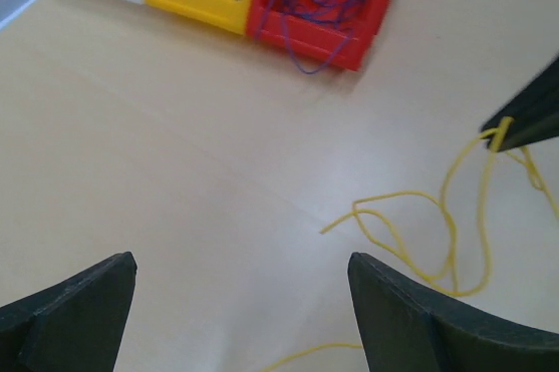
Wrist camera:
Q1. What left-right shift would put the TCP in line with the yellow bin at (219, 0)?
A: right 3.0 cm B: left 3.0 cm
A1. B

Q2. What distance separates the yellow bin at (219, 0) from the camera?
A: 38.0 cm B: 23.3 cm
A2. A

